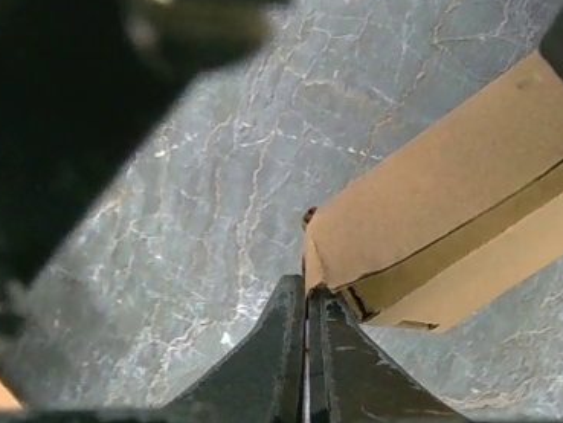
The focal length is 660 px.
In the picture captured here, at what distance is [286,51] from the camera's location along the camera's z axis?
249 mm

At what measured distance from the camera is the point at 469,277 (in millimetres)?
133

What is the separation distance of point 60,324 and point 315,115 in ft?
0.463

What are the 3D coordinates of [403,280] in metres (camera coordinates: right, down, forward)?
(0.024, 0.013, 0.126)

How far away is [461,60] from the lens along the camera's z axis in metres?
0.221

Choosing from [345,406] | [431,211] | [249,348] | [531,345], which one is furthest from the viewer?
[531,345]

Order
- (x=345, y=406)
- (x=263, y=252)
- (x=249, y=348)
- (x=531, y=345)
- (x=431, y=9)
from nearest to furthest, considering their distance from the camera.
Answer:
(x=345, y=406) < (x=249, y=348) < (x=531, y=345) < (x=431, y=9) < (x=263, y=252)

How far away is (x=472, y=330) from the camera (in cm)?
21.5

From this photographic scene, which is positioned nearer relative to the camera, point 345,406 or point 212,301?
point 345,406

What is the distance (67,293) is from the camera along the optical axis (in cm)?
28.4

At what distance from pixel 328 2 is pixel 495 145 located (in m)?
0.139

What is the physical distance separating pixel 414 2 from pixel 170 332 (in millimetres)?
155

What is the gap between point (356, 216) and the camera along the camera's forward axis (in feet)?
0.432

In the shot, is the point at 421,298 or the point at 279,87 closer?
the point at 421,298

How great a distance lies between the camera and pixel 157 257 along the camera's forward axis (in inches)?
10.51

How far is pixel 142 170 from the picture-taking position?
272 mm

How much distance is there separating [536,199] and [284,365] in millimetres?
60

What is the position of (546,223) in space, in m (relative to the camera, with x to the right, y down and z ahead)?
(0.053, 0.002, 0.129)

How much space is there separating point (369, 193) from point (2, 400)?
0.522ft

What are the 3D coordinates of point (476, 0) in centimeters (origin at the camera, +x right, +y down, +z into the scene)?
(6.7, -7.2, 22.0)

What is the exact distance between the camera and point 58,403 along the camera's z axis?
283mm

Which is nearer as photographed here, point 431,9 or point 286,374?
point 286,374

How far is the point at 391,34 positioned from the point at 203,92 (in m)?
0.078
